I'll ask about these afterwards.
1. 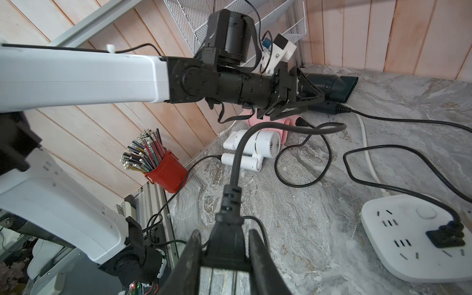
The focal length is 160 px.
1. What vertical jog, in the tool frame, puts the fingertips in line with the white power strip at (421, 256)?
4.7 inches down.
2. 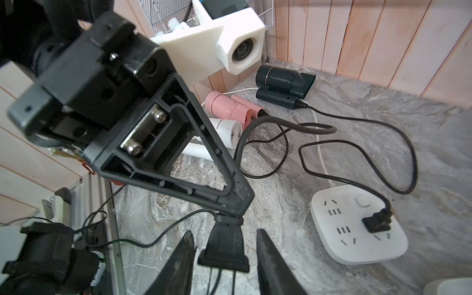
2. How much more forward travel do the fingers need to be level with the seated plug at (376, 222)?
About 3.6 inches.
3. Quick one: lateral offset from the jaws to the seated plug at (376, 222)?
7.7 inches right.
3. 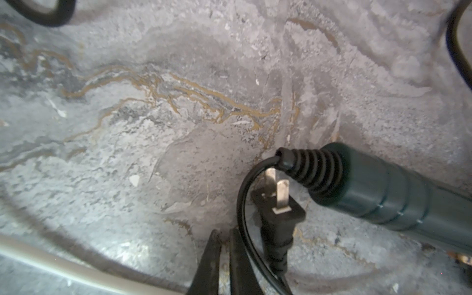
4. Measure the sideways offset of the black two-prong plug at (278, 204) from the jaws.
1.1 inches right.
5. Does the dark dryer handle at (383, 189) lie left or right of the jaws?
Right.
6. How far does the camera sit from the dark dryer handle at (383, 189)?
About 3.2 inches.
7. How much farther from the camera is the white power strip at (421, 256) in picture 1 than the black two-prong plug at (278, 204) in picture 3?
4.6 inches.
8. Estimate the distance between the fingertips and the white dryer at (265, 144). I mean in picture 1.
About 13.0 inches.
